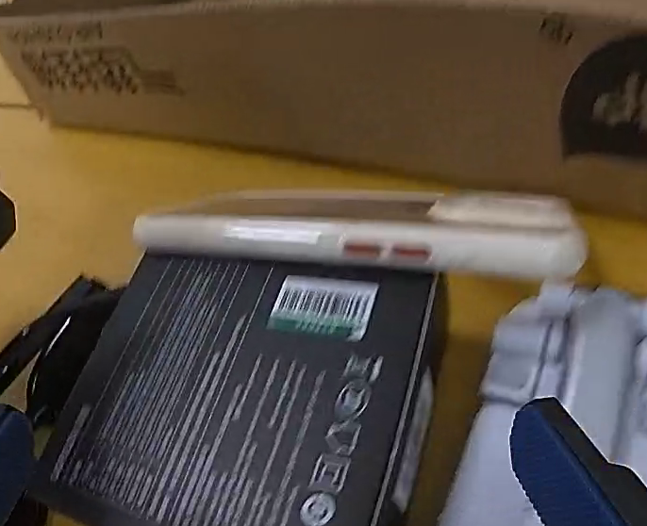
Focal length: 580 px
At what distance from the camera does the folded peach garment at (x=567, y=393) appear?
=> This image doesn't seem to have a folded peach garment in it.
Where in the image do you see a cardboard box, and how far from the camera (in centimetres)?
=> (x=457, y=90), 18.7 cm
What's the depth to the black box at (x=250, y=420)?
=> Approximately 14.3 cm
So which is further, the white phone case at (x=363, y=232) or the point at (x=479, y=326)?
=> The point at (x=479, y=326)
